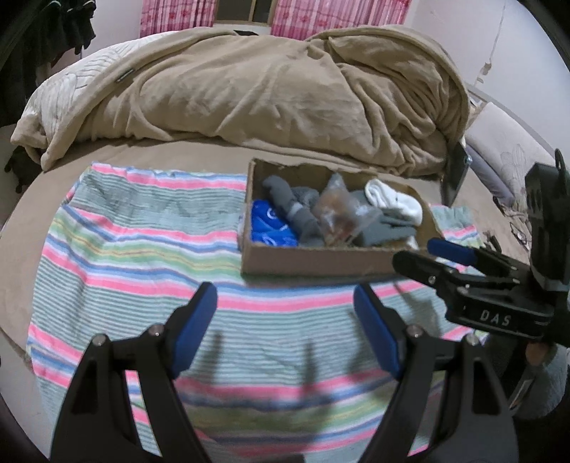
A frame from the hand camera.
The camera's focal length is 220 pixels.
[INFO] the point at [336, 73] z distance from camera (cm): 40.5
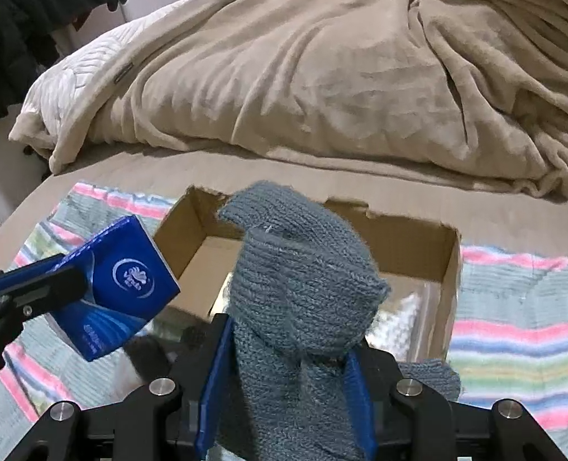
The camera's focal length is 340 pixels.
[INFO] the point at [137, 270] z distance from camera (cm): 18.0
